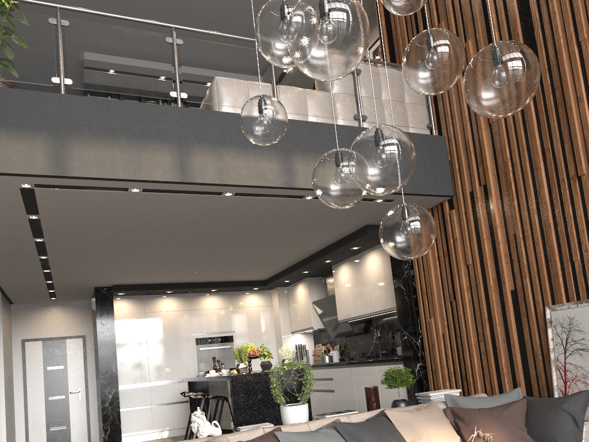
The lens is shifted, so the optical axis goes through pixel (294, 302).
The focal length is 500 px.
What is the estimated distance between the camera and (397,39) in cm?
556

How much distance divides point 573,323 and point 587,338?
0.49 feet

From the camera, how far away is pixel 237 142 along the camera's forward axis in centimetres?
400

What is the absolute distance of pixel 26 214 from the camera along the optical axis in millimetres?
4139

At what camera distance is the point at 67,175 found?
11.3 ft

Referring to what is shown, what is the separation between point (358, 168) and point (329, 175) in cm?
24

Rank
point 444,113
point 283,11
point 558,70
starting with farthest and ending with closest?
point 444,113 → point 558,70 → point 283,11

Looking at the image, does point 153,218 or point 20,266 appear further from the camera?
point 20,266

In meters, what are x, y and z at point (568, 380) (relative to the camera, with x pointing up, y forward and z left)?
(-0.58, 3.74, -2.03)

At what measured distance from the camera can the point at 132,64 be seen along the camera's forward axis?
384 centimetres

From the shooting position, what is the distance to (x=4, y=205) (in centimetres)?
389

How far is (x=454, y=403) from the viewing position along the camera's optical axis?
3.85m

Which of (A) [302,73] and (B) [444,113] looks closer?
(A) [302,73]

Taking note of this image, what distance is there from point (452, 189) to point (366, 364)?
7.87 ft

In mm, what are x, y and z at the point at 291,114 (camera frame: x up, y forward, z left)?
(1629, 4361, 27)

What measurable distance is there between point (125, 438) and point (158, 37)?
231 inches

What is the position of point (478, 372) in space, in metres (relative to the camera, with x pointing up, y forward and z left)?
(-0.64, 4.66, -1.71)

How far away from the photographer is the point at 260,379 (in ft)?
17.9

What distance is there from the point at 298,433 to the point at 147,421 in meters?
5.41

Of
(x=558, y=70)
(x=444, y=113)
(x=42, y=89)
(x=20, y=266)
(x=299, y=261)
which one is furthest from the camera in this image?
(x=42, y=89)

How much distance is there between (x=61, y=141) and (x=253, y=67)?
172cm

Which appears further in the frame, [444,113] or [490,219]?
[444,113]

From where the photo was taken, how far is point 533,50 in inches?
157
